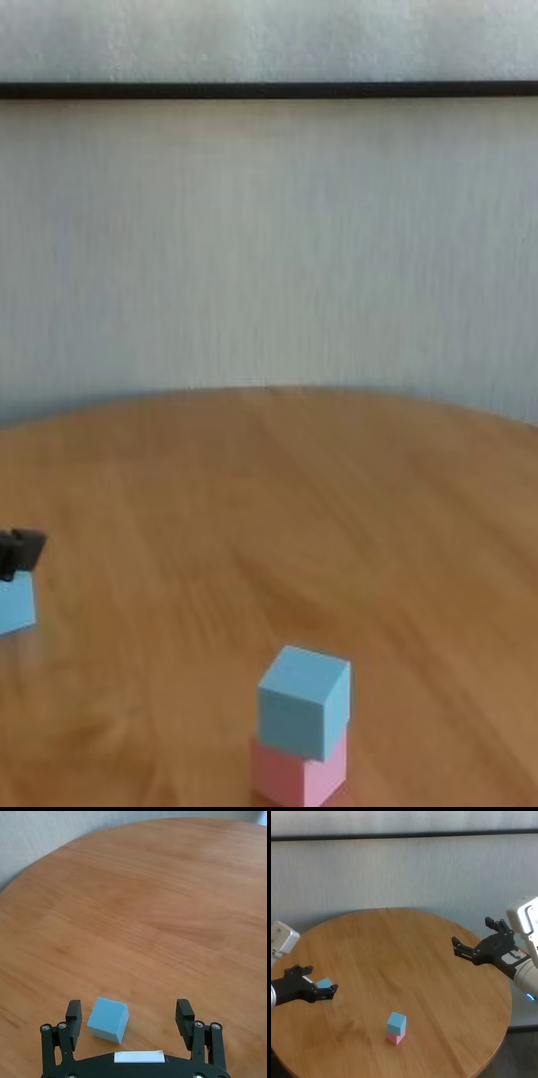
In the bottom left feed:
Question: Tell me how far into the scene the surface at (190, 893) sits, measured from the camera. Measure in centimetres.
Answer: It's about 36.2 cm away.

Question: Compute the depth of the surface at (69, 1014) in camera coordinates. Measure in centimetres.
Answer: I'd say 15.5 cm.

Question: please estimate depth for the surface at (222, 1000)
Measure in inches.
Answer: The camera is 10.3 in from the surface at (222, 1000).

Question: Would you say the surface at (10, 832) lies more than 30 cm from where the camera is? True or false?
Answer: true

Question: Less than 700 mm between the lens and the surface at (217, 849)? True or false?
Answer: true

